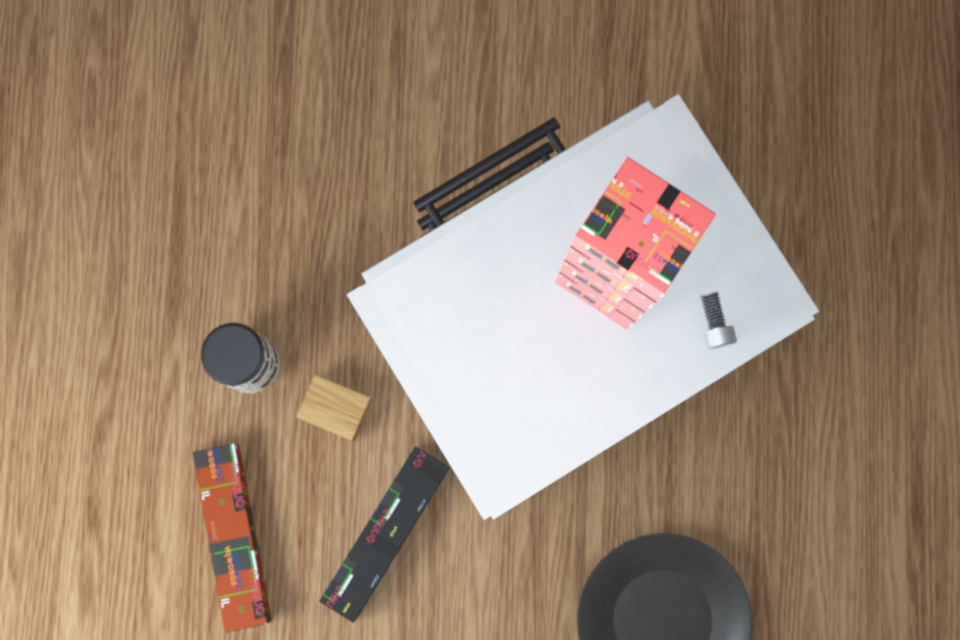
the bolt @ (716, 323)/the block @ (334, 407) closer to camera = The bolt
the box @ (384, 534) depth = 1.5 meters
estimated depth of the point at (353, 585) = 1.5 meters
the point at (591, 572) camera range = 1.5 meters
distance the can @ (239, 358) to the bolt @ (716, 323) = 0.5 meters
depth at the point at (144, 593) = 1.5 meters
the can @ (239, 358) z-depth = 1.4 meters
